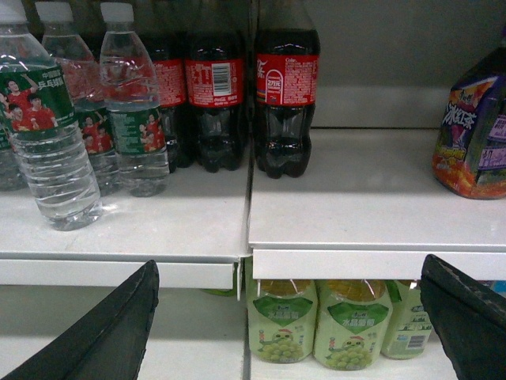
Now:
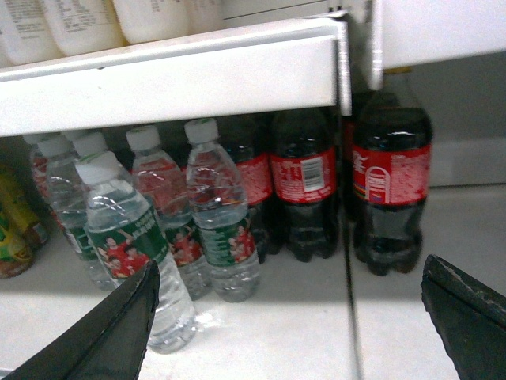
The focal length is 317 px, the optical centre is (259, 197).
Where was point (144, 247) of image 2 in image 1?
[49, 101]
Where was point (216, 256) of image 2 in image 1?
[125, 143]
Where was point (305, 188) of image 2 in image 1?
[214, 92]
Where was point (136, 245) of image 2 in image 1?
[41, 97]
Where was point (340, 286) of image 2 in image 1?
[241, 187]
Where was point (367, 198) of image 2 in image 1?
[265, 101]
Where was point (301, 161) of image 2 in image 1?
[212, 64]
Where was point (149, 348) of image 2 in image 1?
[50, 227]
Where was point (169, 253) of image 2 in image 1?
[77, 125]
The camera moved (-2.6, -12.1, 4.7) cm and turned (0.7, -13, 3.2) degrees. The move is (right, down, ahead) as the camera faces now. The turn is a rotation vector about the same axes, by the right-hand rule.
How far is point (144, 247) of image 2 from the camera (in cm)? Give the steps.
In image 1: (49, 101)
Lens distortion: small
Without the rotation = (49, 101) rotated by (-0.7, 13, -3.2) degrees = (137, 124)
Parallax in y = 124 - 247 = -123 px
Pixels from centre = 124 - 197 = -73 px
Depth = (focal length * move down - pixels from centre * move ahead) / parallax = (317 * (-12.1) - (-73) * 4.7) / (-123) = (-3835.7 - (-343.1)) / (-123) = -3492.6 / (-123) = 28.4 cm
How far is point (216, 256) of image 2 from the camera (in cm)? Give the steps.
In image 1: (125, 143)
Lens distortion: small
Without the rotation = (125, 143) rotated by (-0.7, 13, -3.2) degrees = (201, 156)
Parallax in y = 156 - 256 = -100 px
Pixels from centre = 156 - 197 = -41 px
Depth = (focal length * move down - pixels from centre * move ahead) / parallax = (317 * (-12.1) - (-41) * 4.7) / (-100) = (-3835.7 - (-192.7)) / (-100) = -3643 / (-100) = 36.4 cm
